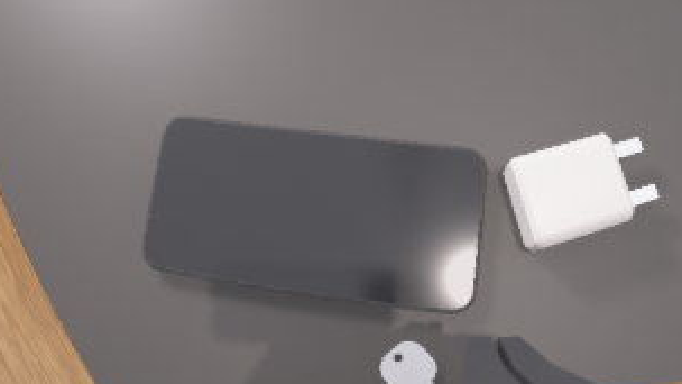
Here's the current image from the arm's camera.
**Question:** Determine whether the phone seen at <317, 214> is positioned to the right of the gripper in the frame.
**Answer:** no

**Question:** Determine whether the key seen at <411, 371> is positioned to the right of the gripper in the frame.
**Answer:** no

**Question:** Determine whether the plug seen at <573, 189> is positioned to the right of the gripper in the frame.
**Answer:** yes

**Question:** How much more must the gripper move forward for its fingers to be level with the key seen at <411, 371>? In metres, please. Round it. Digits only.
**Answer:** 0.09

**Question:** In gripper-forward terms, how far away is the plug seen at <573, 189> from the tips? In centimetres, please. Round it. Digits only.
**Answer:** 9

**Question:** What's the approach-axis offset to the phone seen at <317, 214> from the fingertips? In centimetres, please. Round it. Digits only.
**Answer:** 10

